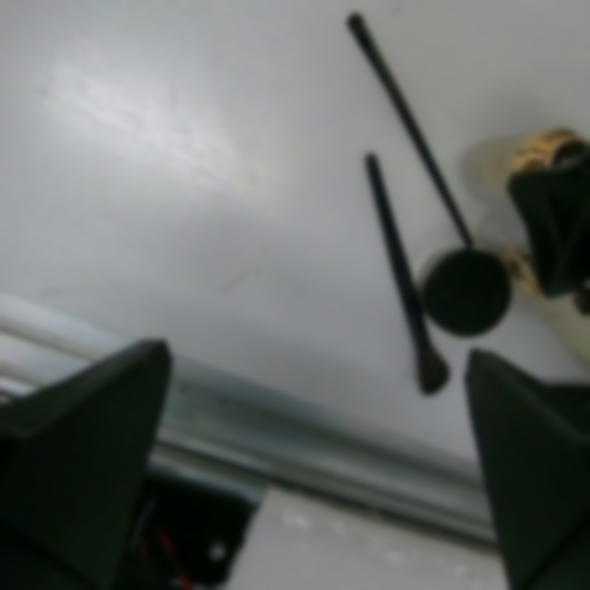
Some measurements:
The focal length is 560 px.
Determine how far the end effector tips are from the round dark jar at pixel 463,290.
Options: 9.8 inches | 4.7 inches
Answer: 9.8 inches
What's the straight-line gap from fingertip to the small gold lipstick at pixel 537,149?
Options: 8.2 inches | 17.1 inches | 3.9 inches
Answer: 8.2 inches
